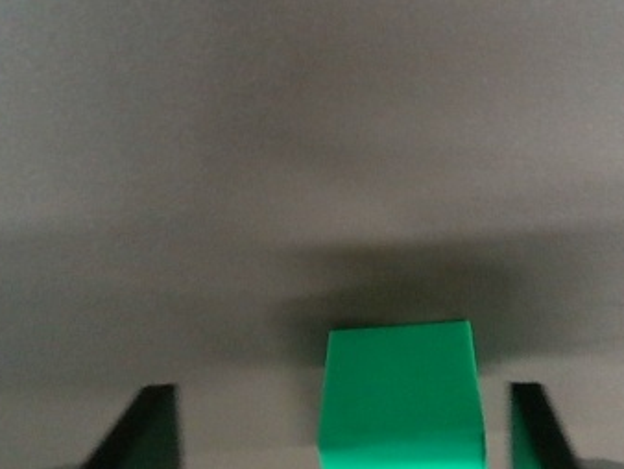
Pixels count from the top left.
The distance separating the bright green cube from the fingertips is 0.027 m.
